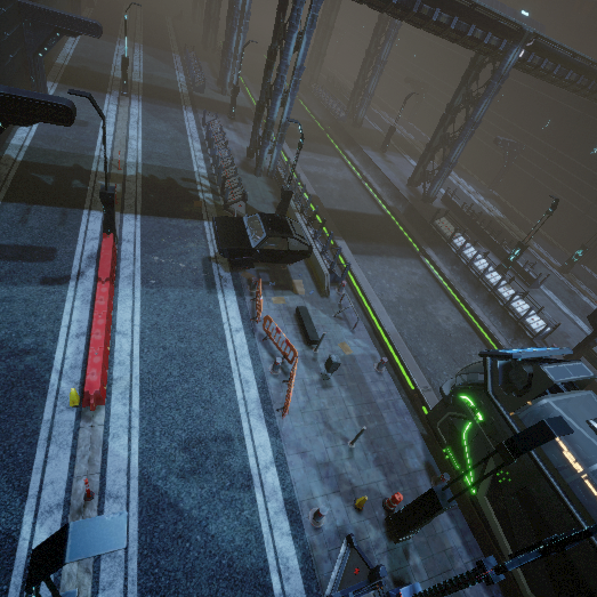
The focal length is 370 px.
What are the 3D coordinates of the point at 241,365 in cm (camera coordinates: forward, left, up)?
(1262, 193, -228)

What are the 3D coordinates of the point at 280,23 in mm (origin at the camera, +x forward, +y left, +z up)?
(19258, 959, 14784)

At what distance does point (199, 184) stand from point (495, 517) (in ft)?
64.5

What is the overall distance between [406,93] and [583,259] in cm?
3400

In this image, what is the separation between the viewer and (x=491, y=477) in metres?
10.8

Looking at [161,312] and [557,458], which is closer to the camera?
[557,458]

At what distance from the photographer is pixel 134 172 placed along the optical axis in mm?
19300

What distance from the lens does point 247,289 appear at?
607 inches

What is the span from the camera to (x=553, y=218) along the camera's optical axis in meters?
32.0

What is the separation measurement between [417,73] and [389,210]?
3255cm

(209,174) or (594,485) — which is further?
(209,174)

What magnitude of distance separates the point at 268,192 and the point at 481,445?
56.7ft

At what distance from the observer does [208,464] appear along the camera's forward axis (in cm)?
1006

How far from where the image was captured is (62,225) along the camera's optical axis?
49.1 feet

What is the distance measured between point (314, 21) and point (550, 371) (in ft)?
61.7

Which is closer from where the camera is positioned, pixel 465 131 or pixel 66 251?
pixel 66 251

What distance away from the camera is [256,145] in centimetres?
2292

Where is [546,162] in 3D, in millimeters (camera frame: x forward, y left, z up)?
(32432, -22807, 12512)

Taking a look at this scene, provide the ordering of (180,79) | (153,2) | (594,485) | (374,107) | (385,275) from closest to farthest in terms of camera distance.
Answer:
(594,485)
(385,275)
(180,79)
(374,107)
(153,2)

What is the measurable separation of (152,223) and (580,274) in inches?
1210

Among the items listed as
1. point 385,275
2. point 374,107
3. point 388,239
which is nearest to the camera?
point 385,275

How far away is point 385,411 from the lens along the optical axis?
12970 mm

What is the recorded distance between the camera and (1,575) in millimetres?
7522
